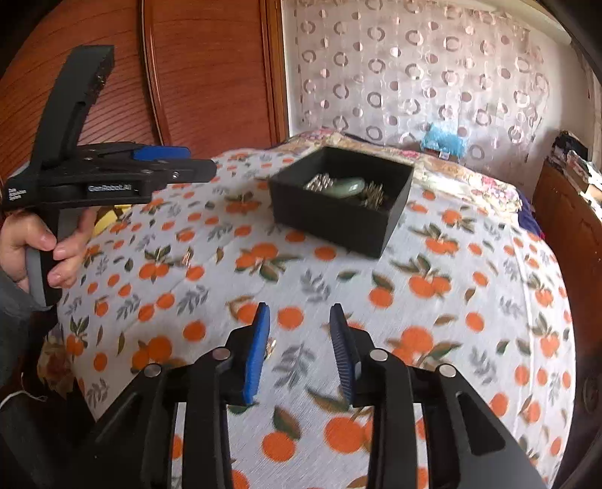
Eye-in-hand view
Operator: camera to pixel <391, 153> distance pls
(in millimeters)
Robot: 1165 mm.
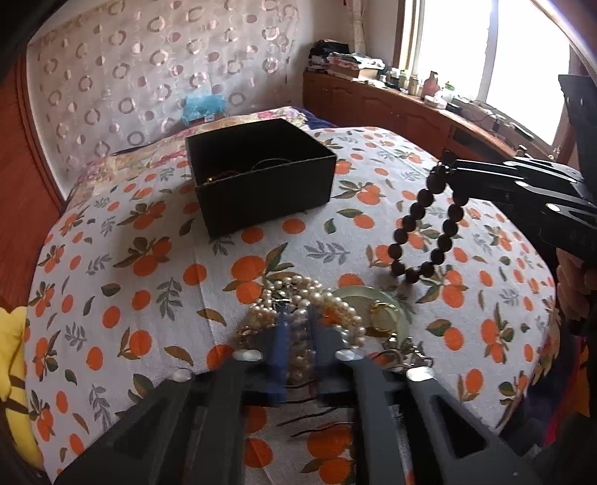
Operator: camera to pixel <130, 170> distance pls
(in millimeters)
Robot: 857 mm.
